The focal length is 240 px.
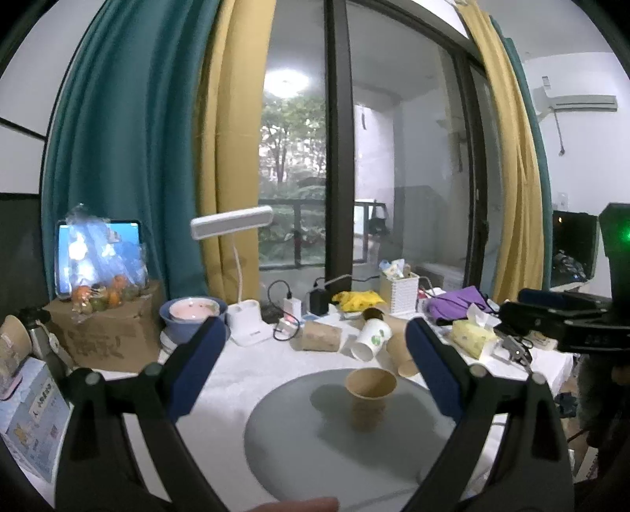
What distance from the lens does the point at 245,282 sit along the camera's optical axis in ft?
1.985

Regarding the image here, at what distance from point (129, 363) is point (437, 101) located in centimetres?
155.6

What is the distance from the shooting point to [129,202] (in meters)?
0.494

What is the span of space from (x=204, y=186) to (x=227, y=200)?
68 millimetres

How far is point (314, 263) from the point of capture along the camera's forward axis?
820 mm

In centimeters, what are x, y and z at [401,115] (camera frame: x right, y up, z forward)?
(38.7, 61.5, 86.6)

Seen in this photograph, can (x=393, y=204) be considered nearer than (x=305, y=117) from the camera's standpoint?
No

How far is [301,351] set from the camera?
1.741 feet

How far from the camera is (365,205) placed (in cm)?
85.4

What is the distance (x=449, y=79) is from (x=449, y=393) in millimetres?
1589

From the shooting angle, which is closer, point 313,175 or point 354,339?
point 354,339

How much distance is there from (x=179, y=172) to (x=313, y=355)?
1.746 ft

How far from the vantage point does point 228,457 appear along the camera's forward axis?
0.230 meters

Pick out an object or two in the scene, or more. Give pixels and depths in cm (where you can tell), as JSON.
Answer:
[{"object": "round grey mat", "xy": [284, 425], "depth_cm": 30.2}, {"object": "brown paper cup", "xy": [369, 398]}]

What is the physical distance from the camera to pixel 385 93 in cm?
81.5

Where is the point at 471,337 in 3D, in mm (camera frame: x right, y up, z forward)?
(362, -181, 446)

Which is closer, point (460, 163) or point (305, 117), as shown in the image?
point (305, 117)

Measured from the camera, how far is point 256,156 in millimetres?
555
